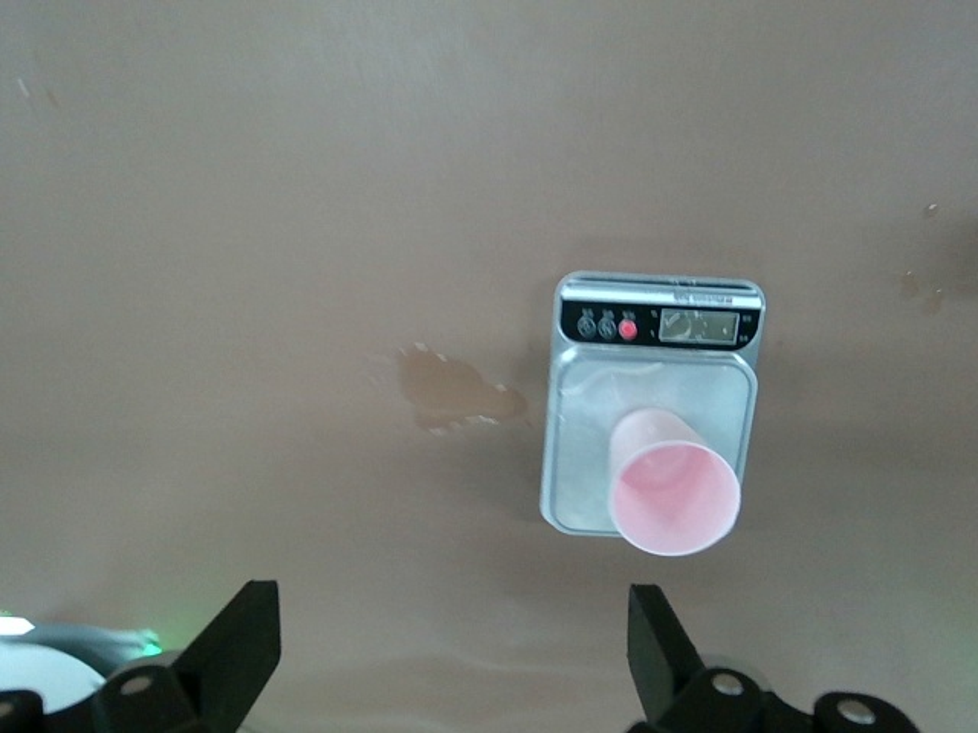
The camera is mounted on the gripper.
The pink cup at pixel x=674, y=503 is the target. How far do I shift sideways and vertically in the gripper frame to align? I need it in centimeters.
12.1 centimeters right, 3.5 centimeters down

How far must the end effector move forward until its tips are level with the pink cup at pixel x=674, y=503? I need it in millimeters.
195 millimeters

